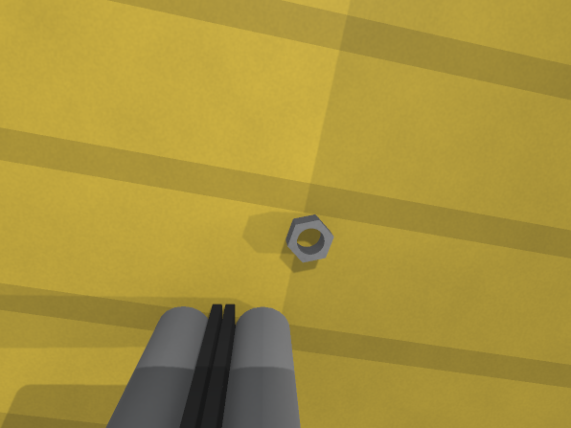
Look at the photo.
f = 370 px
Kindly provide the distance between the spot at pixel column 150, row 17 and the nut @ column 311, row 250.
Straight line: 6.3 cm.
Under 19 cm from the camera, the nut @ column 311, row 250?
Yes.
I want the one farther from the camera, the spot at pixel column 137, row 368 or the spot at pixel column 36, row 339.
The spot at pixel column 36, row 339 sits farther back.
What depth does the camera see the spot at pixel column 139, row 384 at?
The camera is 6.5 cm from the spot at pixel column 139, row 384.
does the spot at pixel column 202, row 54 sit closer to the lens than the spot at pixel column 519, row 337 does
Yes.
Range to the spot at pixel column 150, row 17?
Approximately 7.4 cm.
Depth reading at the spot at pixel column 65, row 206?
About 8.4 cm.
